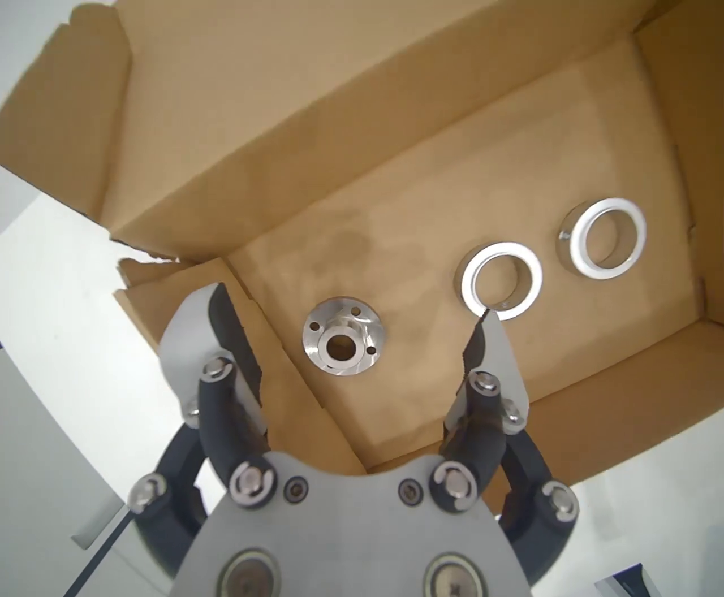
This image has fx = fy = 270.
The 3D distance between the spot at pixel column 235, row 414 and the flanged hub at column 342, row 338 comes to 12 centimeters.
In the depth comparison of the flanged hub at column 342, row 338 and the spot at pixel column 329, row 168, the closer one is the spot at pixel column 329, row 168.
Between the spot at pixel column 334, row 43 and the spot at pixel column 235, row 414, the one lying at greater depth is the spot at pixel column 334, row 43.
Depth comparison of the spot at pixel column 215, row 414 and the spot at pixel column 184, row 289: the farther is the spot at pixel column 184, row 289.
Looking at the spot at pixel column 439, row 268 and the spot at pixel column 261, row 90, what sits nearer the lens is the spot at pixel column 261, row 90.
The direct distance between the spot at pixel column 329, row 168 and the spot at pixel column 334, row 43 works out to 5 centimeters.
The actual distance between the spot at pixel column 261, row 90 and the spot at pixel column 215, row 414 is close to 13 centimeters.
